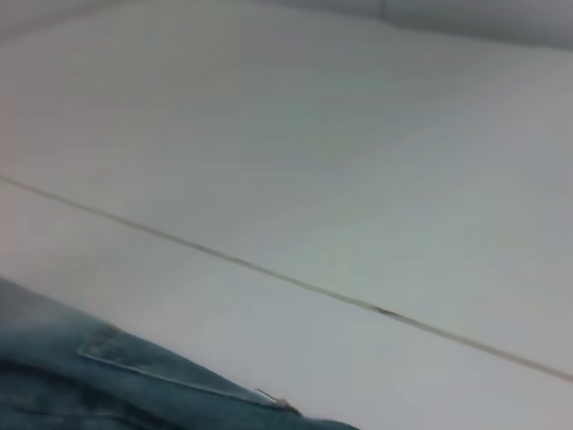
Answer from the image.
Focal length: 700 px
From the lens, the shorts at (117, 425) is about 12.6in away.
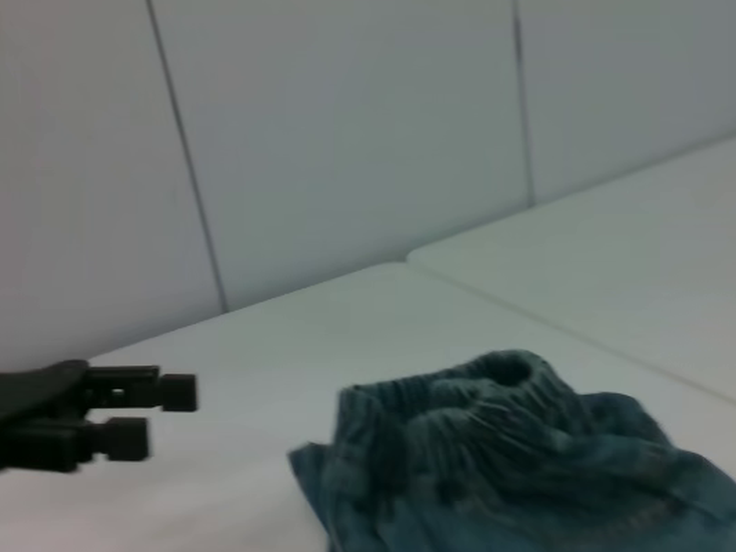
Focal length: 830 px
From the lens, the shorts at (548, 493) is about 17.3in away.
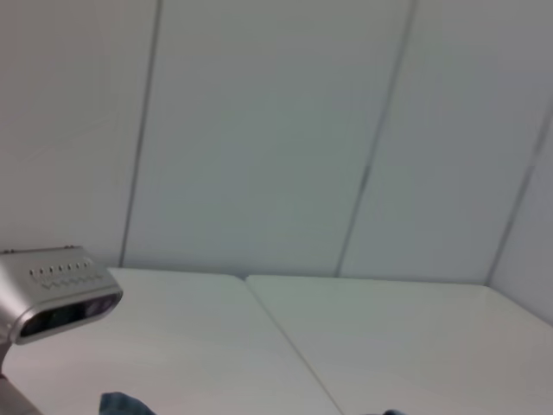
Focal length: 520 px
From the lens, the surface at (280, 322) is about 28.1in away.
